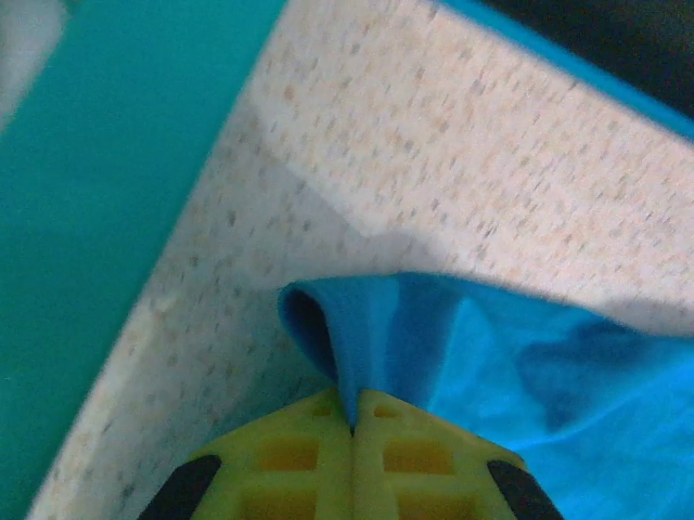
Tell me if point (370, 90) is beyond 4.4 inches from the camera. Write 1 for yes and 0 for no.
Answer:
1
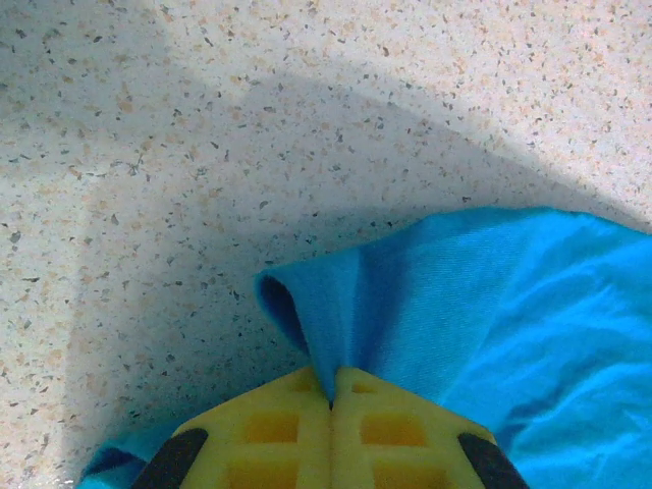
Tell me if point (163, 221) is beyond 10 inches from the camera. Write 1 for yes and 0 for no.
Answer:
0
